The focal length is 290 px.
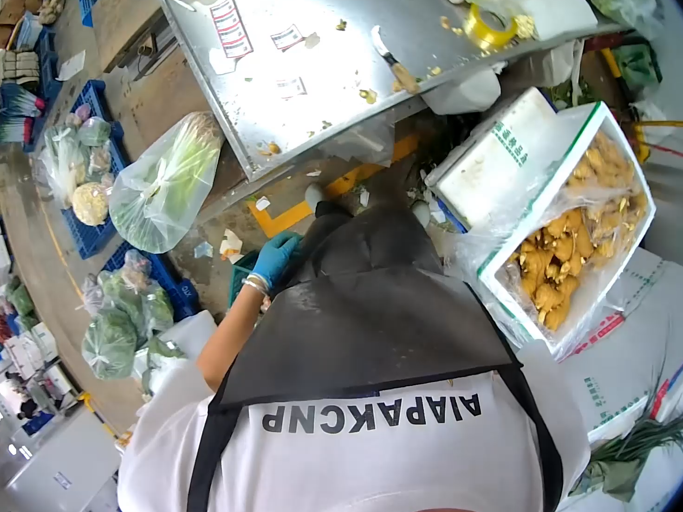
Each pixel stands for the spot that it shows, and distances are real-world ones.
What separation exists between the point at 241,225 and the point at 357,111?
112.0cm

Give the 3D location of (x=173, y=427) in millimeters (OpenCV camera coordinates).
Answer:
(-128, 139, 167)

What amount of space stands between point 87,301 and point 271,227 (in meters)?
1.590

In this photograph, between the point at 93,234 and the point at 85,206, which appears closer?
the point at 85,206

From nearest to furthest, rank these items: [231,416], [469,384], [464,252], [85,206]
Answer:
[231,416]
[469,384]
[464,252]
[85,206]

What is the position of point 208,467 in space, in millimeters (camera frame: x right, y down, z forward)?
(-84, 143, 136)

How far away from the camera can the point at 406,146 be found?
53.17 inches

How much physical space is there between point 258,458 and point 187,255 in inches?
69.89

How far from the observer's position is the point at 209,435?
158 mm

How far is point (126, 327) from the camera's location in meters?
1.299

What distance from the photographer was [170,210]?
0.744 metres

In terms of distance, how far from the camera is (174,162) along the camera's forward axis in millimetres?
697

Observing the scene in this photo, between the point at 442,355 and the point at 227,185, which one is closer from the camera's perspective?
the point at 442,355

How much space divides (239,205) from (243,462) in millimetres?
1463

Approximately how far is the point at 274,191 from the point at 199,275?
74.3 cm

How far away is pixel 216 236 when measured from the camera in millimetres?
1570

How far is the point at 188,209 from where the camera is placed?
790 millimetres

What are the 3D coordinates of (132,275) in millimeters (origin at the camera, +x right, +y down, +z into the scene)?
(-1289, 136, 1426)

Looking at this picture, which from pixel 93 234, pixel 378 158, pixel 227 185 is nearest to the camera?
pixel 227 185

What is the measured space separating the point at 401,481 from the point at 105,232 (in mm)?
2351

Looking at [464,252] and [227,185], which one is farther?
[227,185]

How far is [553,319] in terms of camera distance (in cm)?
55.3

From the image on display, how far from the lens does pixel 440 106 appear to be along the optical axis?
80.4 centimetres
